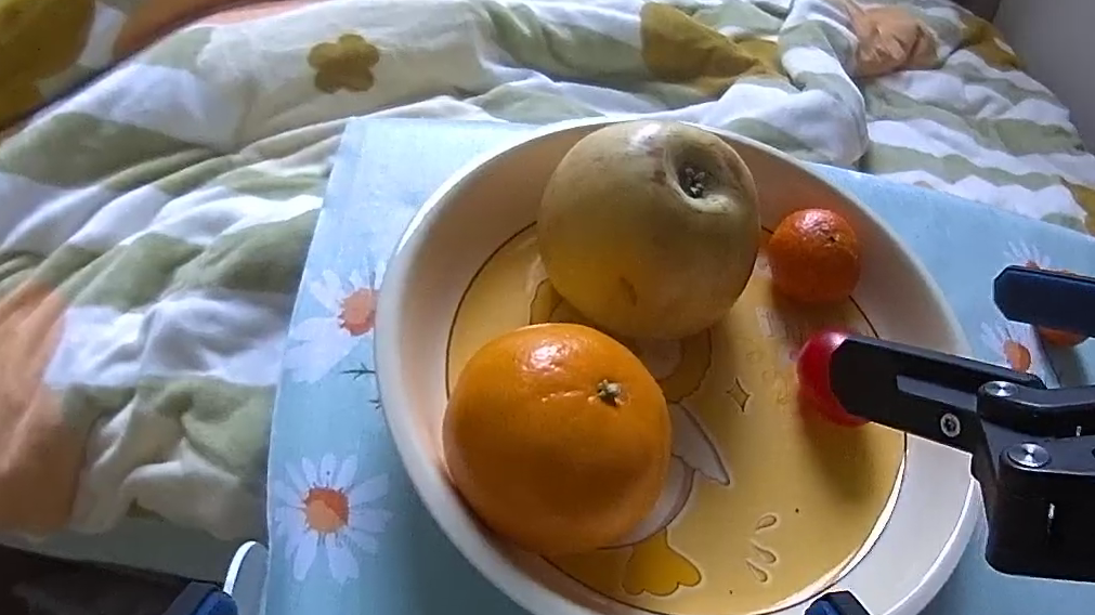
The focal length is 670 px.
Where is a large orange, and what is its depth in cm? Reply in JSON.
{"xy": [555, 420], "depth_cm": 14.8}
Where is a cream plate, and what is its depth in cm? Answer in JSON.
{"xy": [777, 508], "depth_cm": 19.6}
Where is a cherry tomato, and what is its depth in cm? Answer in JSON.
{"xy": [812, 362], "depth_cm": 20.4}
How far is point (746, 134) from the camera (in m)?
0.50
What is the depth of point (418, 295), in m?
0.20
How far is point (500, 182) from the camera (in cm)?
22.4
